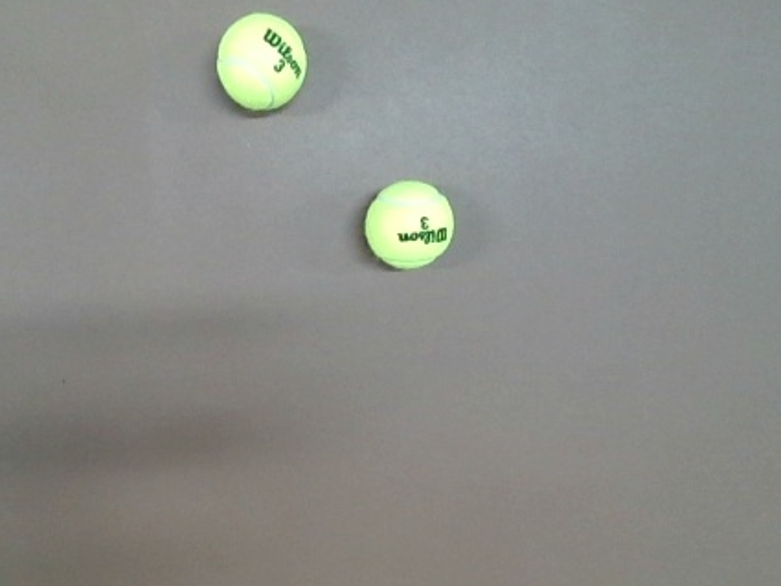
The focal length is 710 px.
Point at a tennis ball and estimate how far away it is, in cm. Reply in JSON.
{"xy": [260, 52], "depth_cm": 51.1}
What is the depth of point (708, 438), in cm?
63.3
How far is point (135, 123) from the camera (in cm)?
58.3
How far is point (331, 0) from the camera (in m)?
0.56
